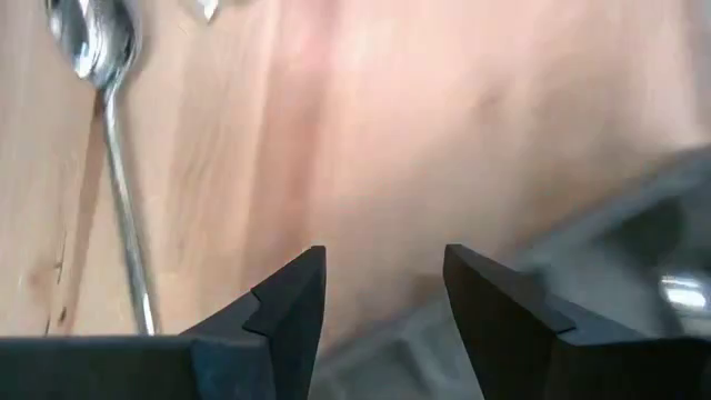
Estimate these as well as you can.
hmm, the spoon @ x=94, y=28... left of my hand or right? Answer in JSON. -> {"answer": "left"}
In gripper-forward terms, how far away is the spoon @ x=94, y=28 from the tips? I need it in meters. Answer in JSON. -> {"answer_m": 0.100}
